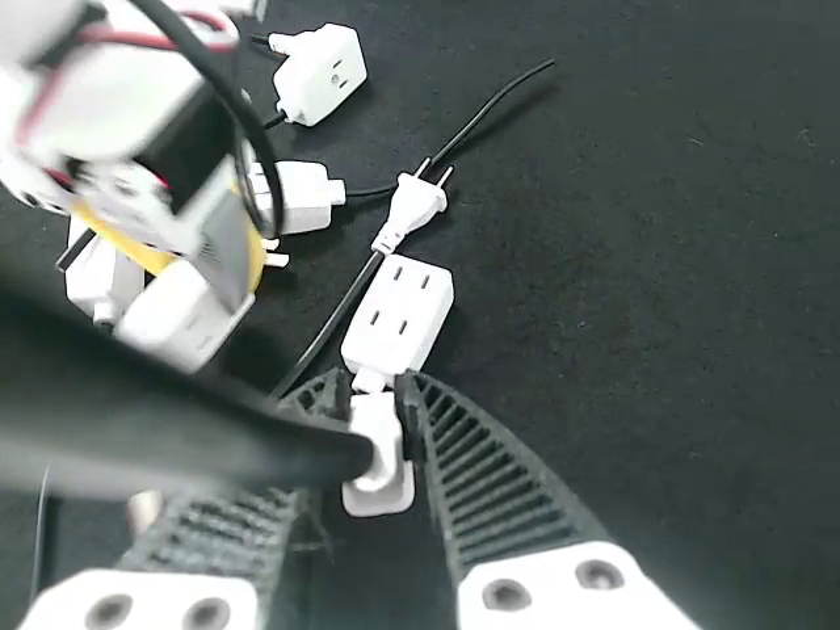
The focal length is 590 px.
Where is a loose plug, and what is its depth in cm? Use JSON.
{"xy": [414, 202], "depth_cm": 26.5}
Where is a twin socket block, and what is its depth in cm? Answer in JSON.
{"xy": [400, 311], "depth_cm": 22.8}
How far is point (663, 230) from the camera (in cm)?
25.7
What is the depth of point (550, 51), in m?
0.322
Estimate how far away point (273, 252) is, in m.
0.271
